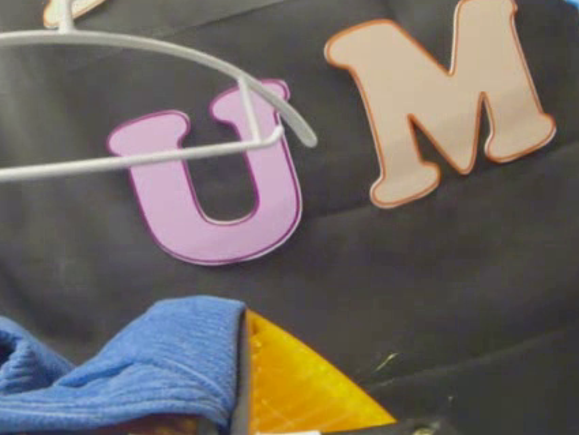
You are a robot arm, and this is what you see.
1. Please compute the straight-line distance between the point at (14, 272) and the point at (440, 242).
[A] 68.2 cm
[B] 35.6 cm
[A] 68.2 cm
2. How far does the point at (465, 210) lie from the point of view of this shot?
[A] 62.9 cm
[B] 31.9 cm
[A] 62.9 cm
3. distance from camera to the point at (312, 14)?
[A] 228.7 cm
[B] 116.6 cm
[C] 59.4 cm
[C] 59.4 cm
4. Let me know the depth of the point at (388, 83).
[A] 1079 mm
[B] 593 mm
[B] 593 mm
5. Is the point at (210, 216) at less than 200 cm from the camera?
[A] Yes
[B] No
[A] Yes
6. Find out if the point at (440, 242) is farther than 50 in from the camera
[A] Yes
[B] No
[B] No
